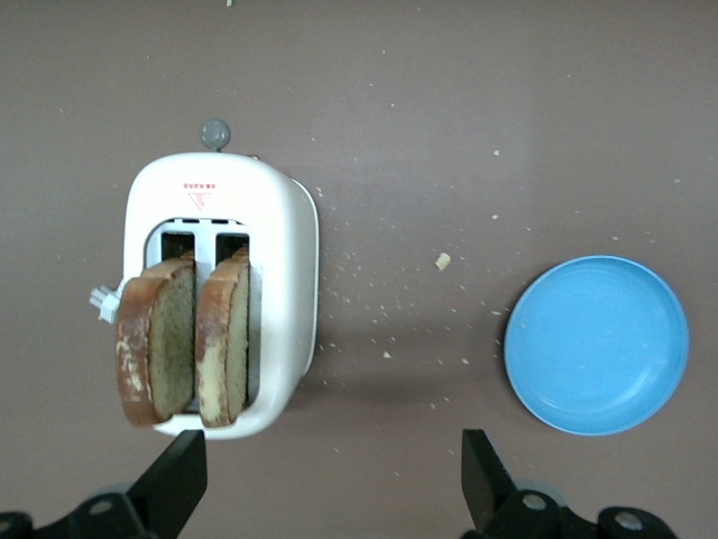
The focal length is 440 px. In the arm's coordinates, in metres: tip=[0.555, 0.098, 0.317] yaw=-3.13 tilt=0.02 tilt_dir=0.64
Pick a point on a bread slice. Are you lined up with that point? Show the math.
Bread slice: pixel (222, 305)
Spot straight below the gripper: (358, 301)
Offset right in the image ≈ -0.074 m
Offset up in the image ≈ 0.035 m
Image right, in the arm's axes = (cos(yaw), sin(yaw)) = (cos(-3.13), sin(-3.13)) = (-1.000, -0.012)
Image up, in the arm's axes = (-sin(yaw), cos(yaw)) = (0.012, -1.000)
Move = offset right × image right + offset up × image up = -0.074 × (-1.000, -0.012) + 0.035 × (0.012, -1.000) = (0.074, -0.034) m
Target = tip + move = (0.555, 0.098) + (0.074, -0.034) = (0.629, 0.064) m
Distance to move = √(0.074² + (-0.034)²) = 0.081 m
Lined up (within 0.02 m)? 0.081 ≥ 0.02, so no
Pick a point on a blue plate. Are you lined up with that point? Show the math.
Blue plate: pixel (597, 341)
Spot straight below the gripper: (358, 301)
Offset right in the image ≈ 0.267 m
Offset up in the image ≈ -0.050 m
Image right, in the arm's axes = (cos(yaw), sin(yaw)) = (cos(-3.13), sin(-3.13)) = (-1.000, -0.012)
Image up, in the arm's axes = (-sin(yaw), cos(yaw)) = (0.012, -1.000)
Move = offset right × image right + offset up × image up = 0.267 × (-1.000, -0.012) + (-0.050) × (0.012, -1.000) = (-0.268, 0.047) m
Target = tip + move = (0.555, 0.098) + (-0.268, 0.047) = (0.287, 0.145) m
Distance to move = √((-0.268)² + 0.047²) = 0.272 m
Lined up (within 0.02 m)? 0.272 ≥ 0.02, so no
